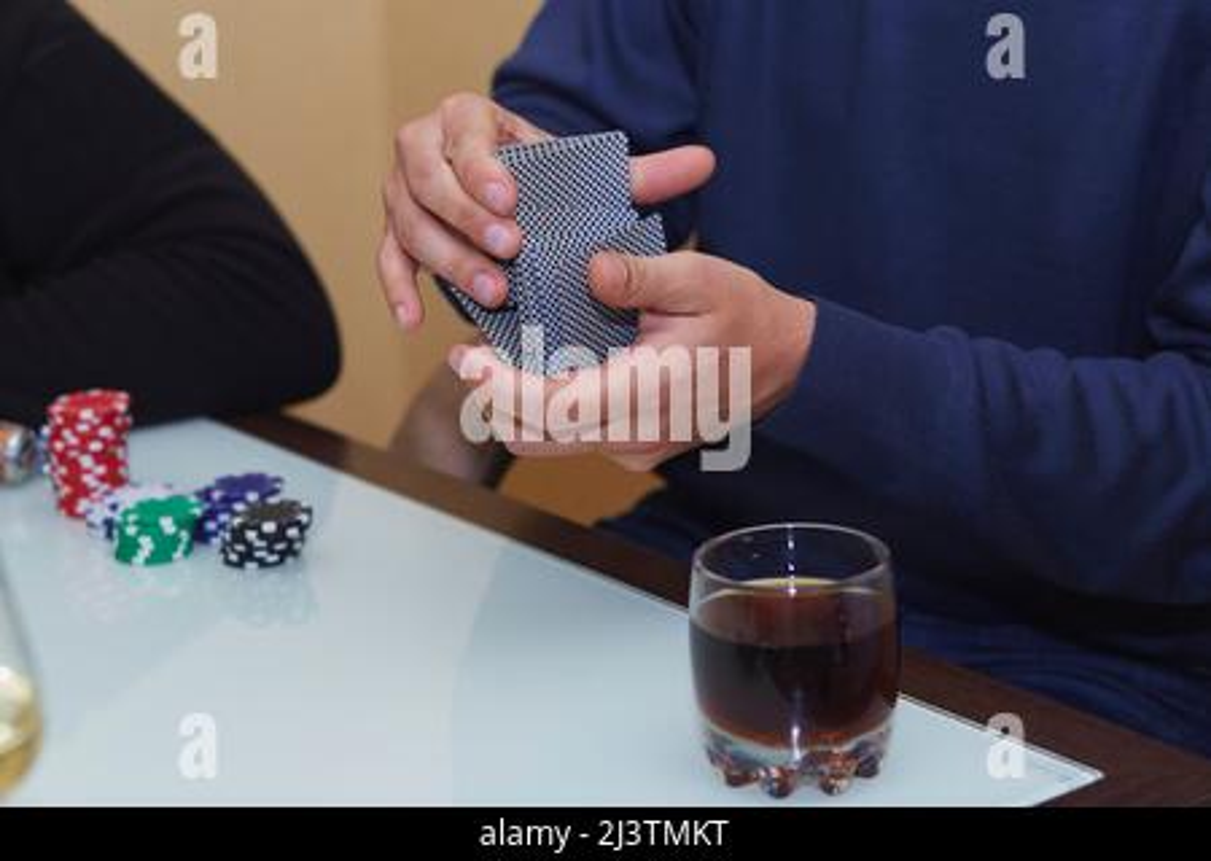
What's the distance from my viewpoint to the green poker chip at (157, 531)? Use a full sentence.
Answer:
The green poker chip at (157, 531) appears at a camera distance of 47.0 inches.
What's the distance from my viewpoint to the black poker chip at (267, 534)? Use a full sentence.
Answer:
The black poker chip at (267, 534) appears at a camera distance of 46.5 inches.
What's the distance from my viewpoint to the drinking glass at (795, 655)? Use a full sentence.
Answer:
The drinking glass at (795, 655) appears at a camera distance of 38.4 inches.
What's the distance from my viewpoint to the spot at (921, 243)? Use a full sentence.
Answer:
The spot at (921, 243) appears at a camera distance of 52.6 inches.
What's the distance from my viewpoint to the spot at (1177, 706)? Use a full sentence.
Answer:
The spot at (1177, 706) appears at a camera distance of 50.0 inches.
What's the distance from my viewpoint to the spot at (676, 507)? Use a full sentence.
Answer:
The spot at (676, 507) appears at a camera distance of 56.1 inches.
